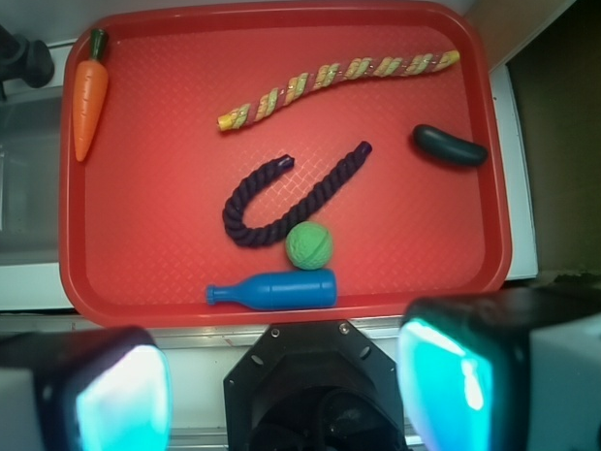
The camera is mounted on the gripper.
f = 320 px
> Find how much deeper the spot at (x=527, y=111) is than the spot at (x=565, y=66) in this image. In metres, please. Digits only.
0.054
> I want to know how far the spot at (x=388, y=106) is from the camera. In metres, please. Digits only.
0.314
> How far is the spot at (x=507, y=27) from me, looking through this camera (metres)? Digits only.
0.273
